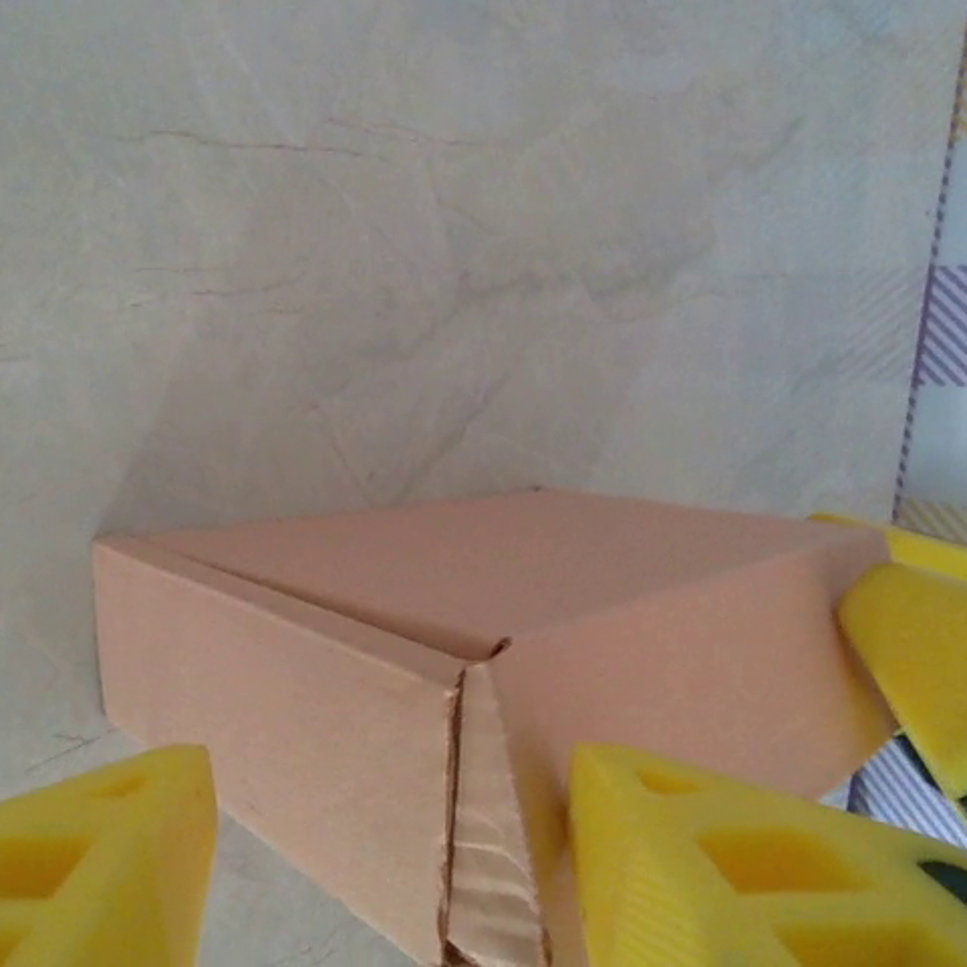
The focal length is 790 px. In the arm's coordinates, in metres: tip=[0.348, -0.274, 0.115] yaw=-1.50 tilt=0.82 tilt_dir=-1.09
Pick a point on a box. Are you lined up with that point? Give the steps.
Box: at (353, 645)
Spot straight below the gripper: (388, 785)
Error right in the image ~ 0.005 m (measured parallel to the ground, though from here the point appears left of the landing spot)
Error up in the image ~ 0.013 m
Image right, in the arm's axes = (cos(yaw), sin(yaw)) = (cos(-1.50), sin(-1.50)) = (0.071, -0.997)
Image up, in the arm's axes = (-sin(yaw), cos(yaw)) = (0.997, 0.071)
Move = error right * image right + error up * image up = 0.005 * (0.071, -0.997) + 0.013 * (0.997, 0.071) = (0.013, -0.004) m
Target = tip + move = (0.348, -0.274) + (0.013, -0.004) = (0.361, -0.278) m
Distance to move = sqrt(0.013**2 + (-0.004)**2) = 0.014 m
Lined up (within 0.02 m)? 0.014 < 0.02, so yes
